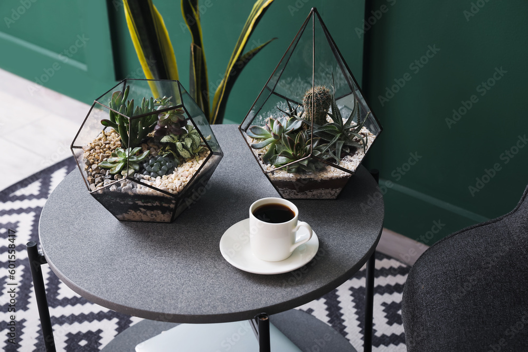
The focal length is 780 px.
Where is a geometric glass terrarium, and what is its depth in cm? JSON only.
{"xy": [310, 119], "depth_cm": 106.1}
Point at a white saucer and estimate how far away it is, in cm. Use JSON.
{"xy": [255, 265], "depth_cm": 94.2}
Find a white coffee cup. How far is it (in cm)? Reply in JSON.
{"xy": [275, 232], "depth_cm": 92.2}
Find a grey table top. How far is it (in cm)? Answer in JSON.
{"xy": [195, 251], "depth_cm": 97.6}
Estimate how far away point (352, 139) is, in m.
1.063
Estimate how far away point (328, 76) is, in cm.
107.8
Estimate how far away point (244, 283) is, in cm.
92.7
